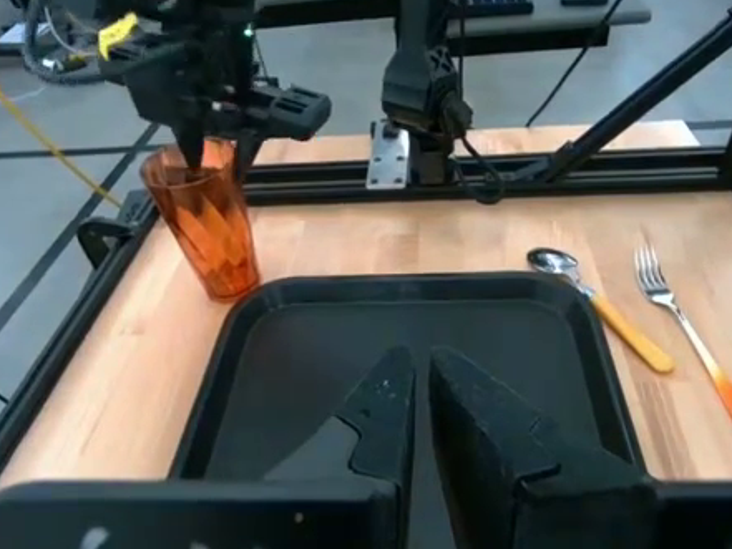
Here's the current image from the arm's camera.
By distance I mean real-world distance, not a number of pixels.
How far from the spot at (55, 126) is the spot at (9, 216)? It comes to 90.2 cm.
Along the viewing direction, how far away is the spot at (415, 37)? It's about 57.3 cm away.
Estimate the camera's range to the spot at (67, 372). Looks like 52.8 cm.
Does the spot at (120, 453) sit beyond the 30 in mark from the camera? no
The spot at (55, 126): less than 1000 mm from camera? no
